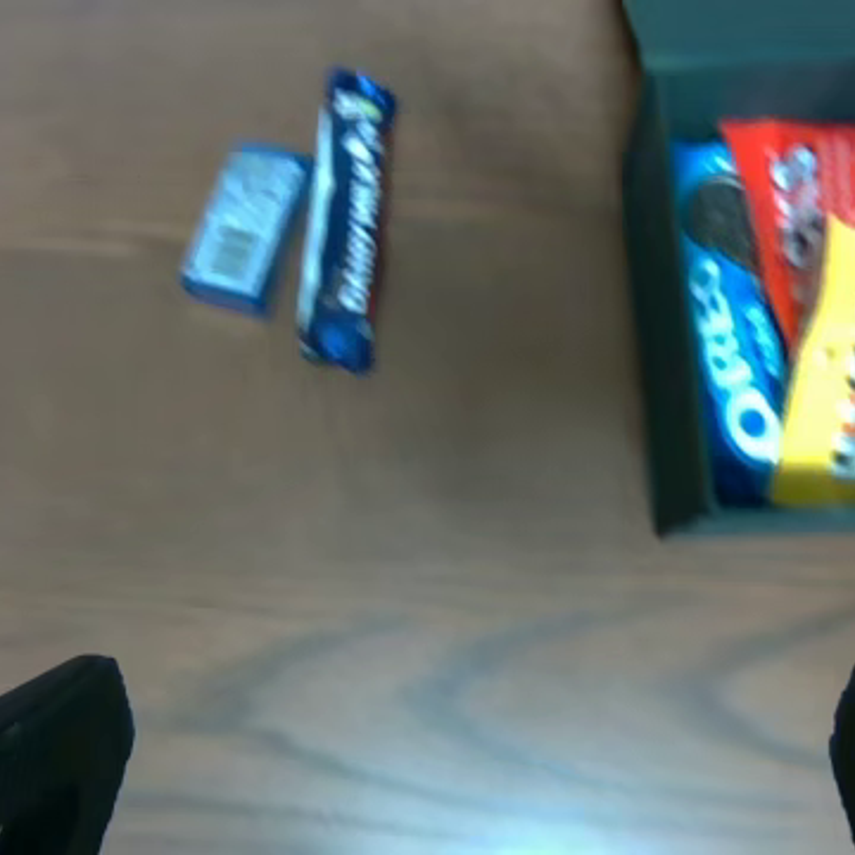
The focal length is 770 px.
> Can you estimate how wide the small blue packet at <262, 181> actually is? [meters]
0.040 metres
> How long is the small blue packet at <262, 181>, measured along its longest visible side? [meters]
0.079 metres
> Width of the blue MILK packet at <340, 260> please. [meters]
0.034 metres
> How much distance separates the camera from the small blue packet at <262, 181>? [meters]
0.362 metres
